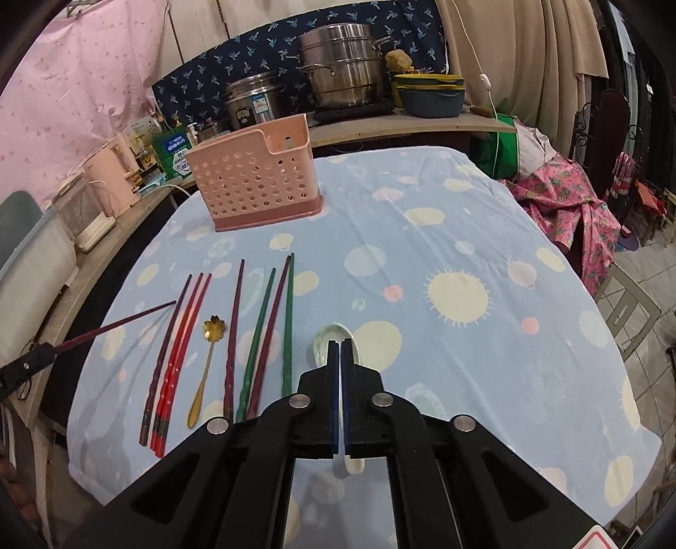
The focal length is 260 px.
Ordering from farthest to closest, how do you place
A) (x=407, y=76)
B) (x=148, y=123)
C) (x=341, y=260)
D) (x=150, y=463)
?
(x=148, y=123), (x=407, y=76), (x=341, y=260), (x=150, y=463)

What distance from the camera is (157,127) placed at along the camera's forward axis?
931 millimetres

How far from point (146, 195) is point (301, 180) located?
65.1cm

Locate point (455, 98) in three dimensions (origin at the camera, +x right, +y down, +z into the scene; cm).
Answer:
(35.3, -56.5, 59.2)

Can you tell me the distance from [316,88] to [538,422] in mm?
995

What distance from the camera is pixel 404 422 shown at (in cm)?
6.2

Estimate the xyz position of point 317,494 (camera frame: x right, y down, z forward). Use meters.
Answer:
(-0.015, 0.143, 0.135)

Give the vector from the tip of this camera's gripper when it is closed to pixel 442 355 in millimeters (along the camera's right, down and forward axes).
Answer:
(81, 21, 64)

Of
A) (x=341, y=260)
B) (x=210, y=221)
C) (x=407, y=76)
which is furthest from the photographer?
(x=407, y=76)

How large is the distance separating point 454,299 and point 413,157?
1.264 ft

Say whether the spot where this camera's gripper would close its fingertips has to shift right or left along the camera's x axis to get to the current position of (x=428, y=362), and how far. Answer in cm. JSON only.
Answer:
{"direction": "right", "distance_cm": 6.9}

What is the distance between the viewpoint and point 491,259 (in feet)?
0.826

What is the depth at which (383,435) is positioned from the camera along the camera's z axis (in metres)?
0.062

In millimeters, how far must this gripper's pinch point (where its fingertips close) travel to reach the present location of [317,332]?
104

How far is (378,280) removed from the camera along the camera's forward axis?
0.261m

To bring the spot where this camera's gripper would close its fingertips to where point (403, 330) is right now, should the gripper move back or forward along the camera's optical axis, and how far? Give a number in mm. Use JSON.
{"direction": "forward", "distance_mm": 88}

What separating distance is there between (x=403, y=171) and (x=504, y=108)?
1007 mm

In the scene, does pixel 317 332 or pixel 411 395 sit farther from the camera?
pixel 317 332

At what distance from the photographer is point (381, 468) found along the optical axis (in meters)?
0.143

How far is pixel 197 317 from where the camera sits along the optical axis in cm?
27.1

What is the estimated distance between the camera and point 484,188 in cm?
35.9

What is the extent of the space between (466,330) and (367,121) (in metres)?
0.751

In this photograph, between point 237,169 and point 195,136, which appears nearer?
point 237,169

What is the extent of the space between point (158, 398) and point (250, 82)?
1.008 meters

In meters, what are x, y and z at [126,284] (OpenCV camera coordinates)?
(-0.387, 0.002, 0.359)

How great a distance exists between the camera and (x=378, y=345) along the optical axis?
212 mm
